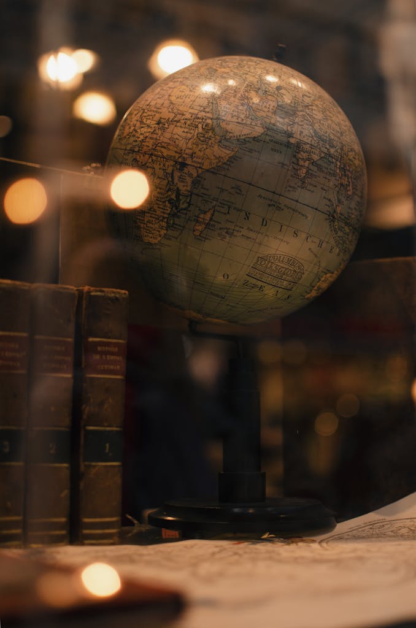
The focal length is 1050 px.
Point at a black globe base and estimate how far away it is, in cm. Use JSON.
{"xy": [243, 518], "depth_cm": 80.5}
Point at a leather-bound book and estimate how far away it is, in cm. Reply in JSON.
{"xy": [49, 416], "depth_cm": 76.5}
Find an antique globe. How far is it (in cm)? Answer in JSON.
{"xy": [238, 237], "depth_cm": 80.7}
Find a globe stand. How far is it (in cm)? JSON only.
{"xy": [243, 481], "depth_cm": 83.7}
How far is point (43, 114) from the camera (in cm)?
89.4
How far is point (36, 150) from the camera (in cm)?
87.6
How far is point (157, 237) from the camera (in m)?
0.826
